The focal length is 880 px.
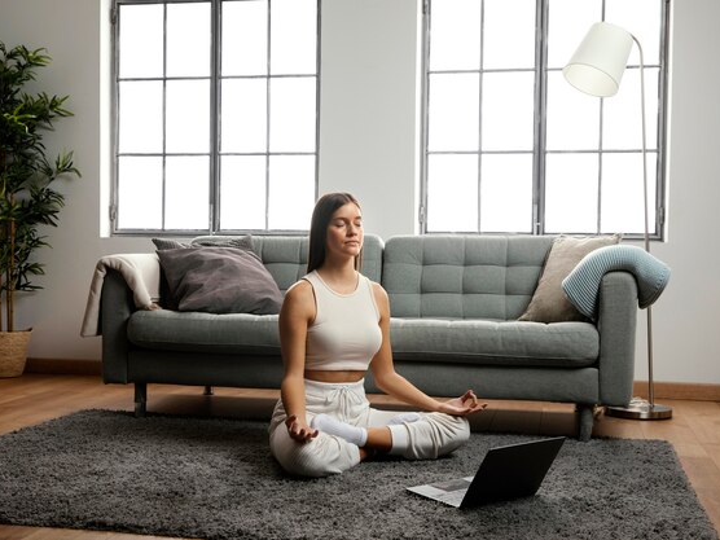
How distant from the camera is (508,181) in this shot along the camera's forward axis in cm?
507

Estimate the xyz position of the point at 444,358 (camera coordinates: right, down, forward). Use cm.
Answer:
(34, 35, 352)

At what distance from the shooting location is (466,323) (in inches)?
141

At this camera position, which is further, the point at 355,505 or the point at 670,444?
the point at 670,444

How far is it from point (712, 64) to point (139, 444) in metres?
3.49

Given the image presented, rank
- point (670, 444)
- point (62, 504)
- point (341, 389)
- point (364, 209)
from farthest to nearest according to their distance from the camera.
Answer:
point (364, 209) > point (670, 444) > point (341, 389) > point (62, 504)

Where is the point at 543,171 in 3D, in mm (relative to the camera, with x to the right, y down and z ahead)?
(1042, -560, 5014)

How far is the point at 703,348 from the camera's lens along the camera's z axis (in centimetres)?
468

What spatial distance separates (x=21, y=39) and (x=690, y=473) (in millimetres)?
4606

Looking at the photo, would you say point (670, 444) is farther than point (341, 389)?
Yes

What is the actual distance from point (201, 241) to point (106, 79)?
172cm

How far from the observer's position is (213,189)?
540 centimetres

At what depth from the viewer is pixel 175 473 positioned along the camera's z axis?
8.96 ft

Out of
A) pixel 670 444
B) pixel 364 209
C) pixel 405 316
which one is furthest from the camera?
pixel 364 209

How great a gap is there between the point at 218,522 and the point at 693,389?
3.25 metres

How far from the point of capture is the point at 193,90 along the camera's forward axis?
17.9 ft

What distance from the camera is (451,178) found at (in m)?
5.12

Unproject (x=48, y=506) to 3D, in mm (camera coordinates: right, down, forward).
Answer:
(-834, 635, 2353)

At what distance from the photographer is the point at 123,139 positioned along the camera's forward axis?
5.55 meters

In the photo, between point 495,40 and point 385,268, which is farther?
point 495,40

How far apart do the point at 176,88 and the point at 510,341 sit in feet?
9.92

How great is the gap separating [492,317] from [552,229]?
115cm

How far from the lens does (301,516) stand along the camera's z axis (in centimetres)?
228
